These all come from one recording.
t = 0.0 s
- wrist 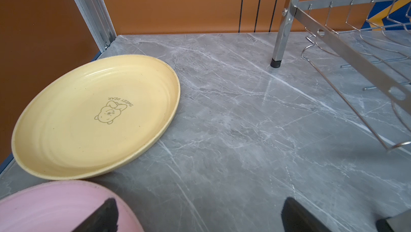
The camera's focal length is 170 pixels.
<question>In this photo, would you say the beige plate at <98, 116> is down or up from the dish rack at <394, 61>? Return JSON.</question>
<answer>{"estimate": "down"}</answer>
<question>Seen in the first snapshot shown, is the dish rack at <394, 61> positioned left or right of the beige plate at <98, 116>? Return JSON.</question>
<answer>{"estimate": "right"}</answer>
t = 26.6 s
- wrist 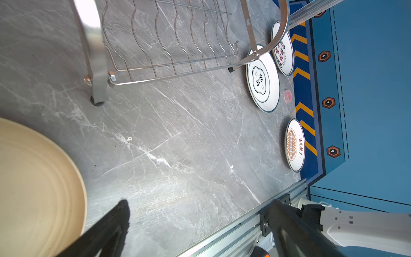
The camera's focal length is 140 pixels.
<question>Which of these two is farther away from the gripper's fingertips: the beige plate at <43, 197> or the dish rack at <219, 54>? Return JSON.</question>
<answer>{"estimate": "dish rack"}</answer>
